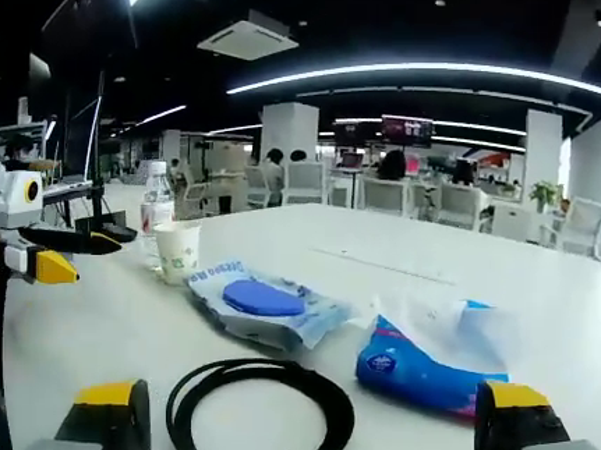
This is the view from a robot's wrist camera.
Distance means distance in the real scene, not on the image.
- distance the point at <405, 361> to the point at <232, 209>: 426.6 centimetres
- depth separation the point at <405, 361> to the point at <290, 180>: 322.8 centimetres
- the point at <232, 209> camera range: 431.0 centimetres
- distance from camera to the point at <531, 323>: 29.3 centimetres
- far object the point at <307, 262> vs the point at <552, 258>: the point at <552, 258>
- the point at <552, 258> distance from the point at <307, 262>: 72.6 centimetres
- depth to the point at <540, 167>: 342.9 centimetres
